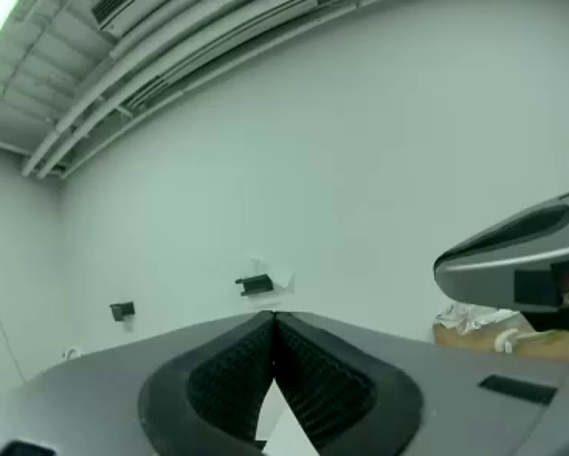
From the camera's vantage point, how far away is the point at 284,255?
4.040 feet

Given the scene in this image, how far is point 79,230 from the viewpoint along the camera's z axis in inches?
70.22

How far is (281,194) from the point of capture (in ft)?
4.096

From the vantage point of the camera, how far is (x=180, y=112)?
58.54 inches

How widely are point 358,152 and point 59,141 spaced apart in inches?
96.53

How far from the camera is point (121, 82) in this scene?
1244 millimetres

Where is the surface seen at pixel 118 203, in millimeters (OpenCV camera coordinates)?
(-1329, -164, 1622)

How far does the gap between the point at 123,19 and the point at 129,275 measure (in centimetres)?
173.1

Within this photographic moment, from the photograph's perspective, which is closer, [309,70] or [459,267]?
[459,267]

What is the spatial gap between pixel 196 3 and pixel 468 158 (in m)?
1.696

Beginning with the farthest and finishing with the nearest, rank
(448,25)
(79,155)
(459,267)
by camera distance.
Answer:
(79,155)
(448,25)
(459,267)

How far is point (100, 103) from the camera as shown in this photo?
1.307 meters

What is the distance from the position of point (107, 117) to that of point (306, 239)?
6.995ft

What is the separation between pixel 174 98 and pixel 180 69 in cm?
22.0

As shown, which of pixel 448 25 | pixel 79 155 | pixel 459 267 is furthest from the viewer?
pixel 79 155

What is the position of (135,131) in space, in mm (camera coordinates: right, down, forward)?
(-1237, -782, 1620)

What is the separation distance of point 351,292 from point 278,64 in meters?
1.421

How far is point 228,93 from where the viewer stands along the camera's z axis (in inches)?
54.12

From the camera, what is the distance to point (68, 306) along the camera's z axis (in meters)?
1.795

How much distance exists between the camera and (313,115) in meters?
1.211

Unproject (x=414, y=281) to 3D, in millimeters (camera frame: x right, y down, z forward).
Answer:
(617, 265, 1046)

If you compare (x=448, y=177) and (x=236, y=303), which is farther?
(x=236, y=303)
